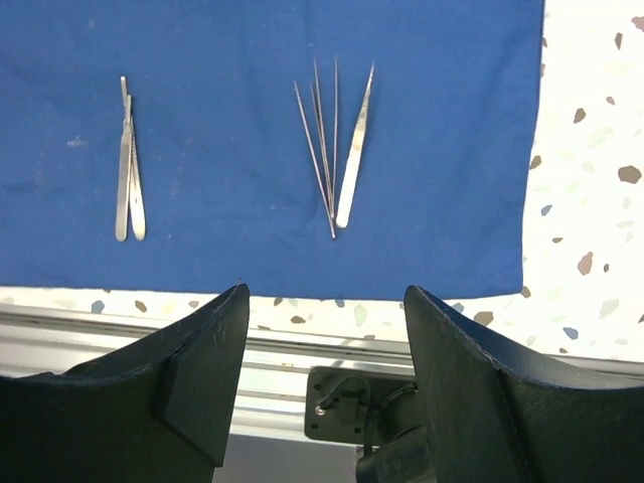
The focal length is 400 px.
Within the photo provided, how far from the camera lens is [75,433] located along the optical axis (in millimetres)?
53

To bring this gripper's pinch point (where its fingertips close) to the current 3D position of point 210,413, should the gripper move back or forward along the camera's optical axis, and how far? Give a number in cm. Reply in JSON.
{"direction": "back", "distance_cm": 4.7}

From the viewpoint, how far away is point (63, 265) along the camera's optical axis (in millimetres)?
362

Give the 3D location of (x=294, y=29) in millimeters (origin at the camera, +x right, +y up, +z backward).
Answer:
(-28, 174, -313)

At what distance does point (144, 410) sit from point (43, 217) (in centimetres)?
37.2

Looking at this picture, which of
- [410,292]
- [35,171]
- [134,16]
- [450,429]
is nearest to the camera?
[450,429]

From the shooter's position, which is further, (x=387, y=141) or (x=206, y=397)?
(x=387, y=141)

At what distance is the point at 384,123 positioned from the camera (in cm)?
32.3

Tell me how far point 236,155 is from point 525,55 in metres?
0.245

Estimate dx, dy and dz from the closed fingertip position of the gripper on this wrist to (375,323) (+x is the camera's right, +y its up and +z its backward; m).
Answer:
(0.043, -0.051, -0.209)

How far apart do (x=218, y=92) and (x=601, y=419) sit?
13.29 inches

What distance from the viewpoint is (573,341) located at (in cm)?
35.2

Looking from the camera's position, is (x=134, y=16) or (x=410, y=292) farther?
(x=134, y=16)

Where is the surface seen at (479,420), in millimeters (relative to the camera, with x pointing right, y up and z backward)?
(29, -33, -76)

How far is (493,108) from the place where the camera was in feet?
1.037

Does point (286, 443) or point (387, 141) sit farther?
point (286, 443)

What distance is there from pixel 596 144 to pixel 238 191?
0.299 m

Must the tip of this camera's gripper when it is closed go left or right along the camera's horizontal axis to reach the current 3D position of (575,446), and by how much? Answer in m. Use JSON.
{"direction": "right", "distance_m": 0.034}

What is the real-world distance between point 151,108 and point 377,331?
27.5cm

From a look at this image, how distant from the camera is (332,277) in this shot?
34.8cm

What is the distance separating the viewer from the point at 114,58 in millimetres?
323

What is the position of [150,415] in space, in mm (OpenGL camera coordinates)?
(-31, -29, -68)

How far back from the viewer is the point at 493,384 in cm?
6.9

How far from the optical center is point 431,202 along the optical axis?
33.2cm

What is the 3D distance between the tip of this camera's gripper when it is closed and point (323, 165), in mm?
201

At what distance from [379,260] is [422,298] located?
21.8cm

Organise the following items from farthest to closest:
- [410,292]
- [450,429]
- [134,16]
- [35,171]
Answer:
[35,171] → [134,16] → [410,292] → [450,429]
